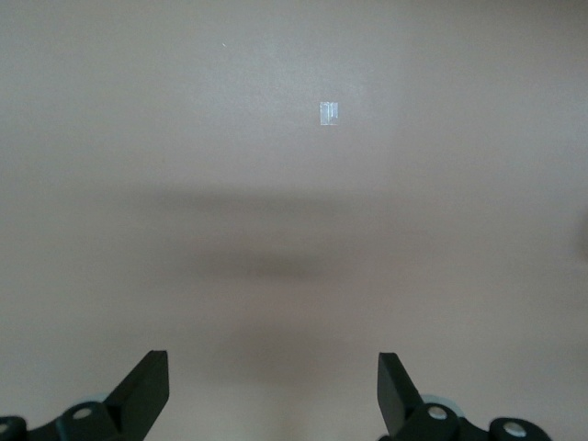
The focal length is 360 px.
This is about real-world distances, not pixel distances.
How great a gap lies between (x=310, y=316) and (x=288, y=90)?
0.340m

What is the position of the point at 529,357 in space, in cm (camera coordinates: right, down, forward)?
(39.9, 22.8, 60.4)

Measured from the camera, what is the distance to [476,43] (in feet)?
1.554

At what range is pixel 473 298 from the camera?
22.59 inches

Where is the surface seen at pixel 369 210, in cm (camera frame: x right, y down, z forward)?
(10.8, -2.0, 52.7)

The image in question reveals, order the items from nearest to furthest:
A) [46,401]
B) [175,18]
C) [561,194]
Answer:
[175,18] → [561,194] → [46,401]

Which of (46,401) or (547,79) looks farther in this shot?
(46,401)

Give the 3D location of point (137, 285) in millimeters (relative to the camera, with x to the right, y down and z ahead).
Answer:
(-242, 92, 537)

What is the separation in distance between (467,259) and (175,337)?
0.476 metres

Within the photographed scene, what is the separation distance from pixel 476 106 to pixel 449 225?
175mm

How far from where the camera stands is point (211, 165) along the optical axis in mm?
497

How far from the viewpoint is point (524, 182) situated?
20.81 inches

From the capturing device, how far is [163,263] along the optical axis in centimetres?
53.0

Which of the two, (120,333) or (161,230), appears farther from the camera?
(120,333)

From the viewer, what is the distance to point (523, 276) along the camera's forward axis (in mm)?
568

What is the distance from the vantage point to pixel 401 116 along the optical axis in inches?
19.43

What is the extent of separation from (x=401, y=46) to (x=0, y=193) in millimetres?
584

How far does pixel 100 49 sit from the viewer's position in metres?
0.452

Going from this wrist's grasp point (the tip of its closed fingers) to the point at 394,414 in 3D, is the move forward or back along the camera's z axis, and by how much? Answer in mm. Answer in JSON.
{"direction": "back", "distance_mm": 41}

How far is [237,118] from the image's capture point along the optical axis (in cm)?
48.3

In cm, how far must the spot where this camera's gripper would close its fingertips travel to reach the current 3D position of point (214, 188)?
37.5

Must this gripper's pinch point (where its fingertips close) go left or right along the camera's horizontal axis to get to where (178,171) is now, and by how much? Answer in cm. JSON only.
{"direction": "left", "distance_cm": 15.5}

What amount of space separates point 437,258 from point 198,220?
14.50 inches

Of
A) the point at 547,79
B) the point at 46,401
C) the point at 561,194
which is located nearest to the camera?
the point at 547,79

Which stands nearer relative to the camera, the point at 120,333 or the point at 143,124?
the point at 143,124

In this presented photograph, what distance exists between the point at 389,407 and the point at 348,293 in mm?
432

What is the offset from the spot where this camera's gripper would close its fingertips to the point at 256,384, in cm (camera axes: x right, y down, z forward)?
(-5.7, 20.6, 42.9)
